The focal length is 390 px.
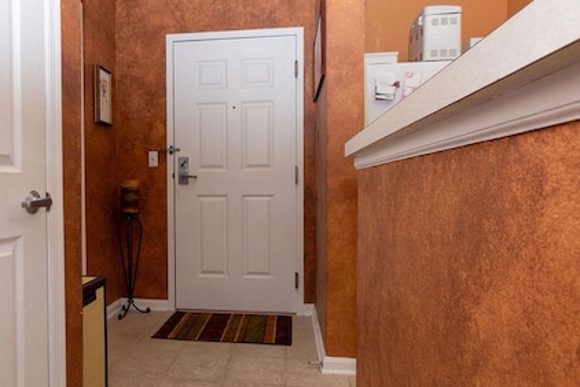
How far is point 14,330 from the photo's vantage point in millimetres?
967

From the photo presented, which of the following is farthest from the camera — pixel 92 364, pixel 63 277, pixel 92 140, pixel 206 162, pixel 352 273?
pixel 206 162

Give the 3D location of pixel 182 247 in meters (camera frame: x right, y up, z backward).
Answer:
(-0.87, -0.43, -2.97)

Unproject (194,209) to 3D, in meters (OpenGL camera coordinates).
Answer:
(-0.77, -0.13, -2.96)

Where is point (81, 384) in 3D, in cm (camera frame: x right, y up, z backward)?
(-77, -71, -132)

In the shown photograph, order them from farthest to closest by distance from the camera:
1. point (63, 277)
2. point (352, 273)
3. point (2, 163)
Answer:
point (352, 273) → point (63, 277) → point (2, 163)

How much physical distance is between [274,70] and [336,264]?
160 centimetres

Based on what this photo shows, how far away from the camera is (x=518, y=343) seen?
386 millimetres

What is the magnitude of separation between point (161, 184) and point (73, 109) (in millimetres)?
1740

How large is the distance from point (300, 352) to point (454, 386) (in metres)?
1.93

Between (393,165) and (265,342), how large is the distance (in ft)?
6.38

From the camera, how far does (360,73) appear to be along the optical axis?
2042 millimetres

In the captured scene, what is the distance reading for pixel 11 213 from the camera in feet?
3.15

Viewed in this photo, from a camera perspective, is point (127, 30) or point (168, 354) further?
point (127, 30)

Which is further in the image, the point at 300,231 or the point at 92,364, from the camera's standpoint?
the point at 300,231

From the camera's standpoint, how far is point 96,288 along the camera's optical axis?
1.55 metres

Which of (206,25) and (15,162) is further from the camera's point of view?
(206,25)

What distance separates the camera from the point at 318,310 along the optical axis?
8.58ft

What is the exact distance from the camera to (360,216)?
1064 mm

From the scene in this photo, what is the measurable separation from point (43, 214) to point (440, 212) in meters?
1.10

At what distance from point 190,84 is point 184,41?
33 cm

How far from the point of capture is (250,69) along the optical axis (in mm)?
2948

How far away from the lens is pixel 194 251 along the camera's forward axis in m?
2.97
